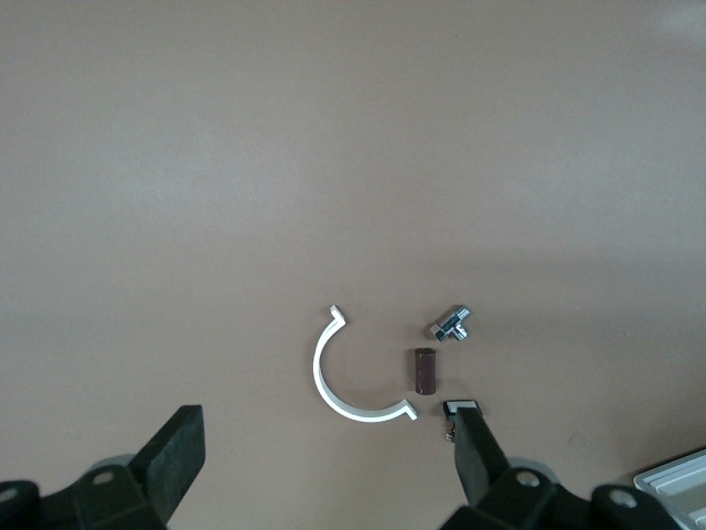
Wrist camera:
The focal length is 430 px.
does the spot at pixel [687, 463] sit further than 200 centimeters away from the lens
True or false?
false
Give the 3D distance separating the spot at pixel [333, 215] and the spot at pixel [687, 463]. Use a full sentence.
A string stretched from the spot at pixel [333, 215] to the spot at pixel [687, 463] would measure 63.4 centimeters.
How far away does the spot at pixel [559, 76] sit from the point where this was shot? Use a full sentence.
The image puts the spot at pixel [559, 76] at a depth of 57.5 centimeters.
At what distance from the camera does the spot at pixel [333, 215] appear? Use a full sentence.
The spot at pixel [333, 215] is at a depth of 59.5 centimeters.
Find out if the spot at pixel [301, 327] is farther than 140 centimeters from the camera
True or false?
false
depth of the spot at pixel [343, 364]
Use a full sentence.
The camera sees the spot at pixel [343, 364] at a depth of 62.1 centimeters.
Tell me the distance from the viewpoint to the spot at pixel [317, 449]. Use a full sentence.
By my estimate, the spot at pixel [317, 449] is 63.6 centimeters from the camera.
